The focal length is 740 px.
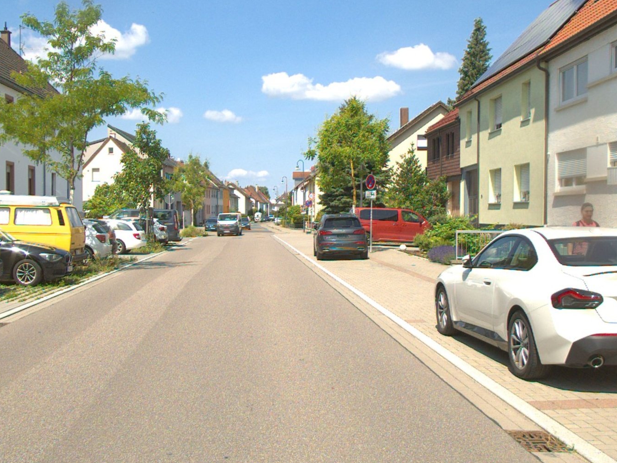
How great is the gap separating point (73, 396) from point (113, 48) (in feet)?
59.1

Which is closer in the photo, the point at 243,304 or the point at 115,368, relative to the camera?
the point at 115,368

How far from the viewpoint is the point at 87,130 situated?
21.3 meters

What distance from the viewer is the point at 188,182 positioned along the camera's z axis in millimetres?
63710

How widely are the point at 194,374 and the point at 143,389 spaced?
0.76 metres

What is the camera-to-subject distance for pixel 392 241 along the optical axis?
124ft

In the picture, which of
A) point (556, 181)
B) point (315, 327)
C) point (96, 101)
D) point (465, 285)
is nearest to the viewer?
point (465, 285)

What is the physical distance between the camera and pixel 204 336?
31.7ft

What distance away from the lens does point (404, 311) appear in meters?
12.6

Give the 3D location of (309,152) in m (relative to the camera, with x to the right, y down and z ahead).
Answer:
(0.05, -3.37, 33.24)

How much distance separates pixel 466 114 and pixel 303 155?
8.88 metres

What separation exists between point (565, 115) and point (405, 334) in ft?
56.2

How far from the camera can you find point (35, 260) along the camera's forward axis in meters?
16.8

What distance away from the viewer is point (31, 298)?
14.4 metres

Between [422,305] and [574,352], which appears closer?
[574,352]

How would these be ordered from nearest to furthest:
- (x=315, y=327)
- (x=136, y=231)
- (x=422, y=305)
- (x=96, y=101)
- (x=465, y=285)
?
(x=465, y=285), (x=315, y=327), (x=422, y=305), (x=96, y=101), (x=136, y=231)

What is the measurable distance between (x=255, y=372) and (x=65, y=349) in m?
2.66

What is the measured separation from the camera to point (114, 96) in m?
20.5

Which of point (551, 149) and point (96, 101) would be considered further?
point (551, 149)

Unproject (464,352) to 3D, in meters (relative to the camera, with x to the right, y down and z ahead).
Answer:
(1.79, 1.33, 8.73)

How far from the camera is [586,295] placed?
6.71 metres

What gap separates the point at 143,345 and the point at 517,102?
23497 mm

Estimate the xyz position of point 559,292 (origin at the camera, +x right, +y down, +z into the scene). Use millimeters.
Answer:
(2270, 526, 6879)
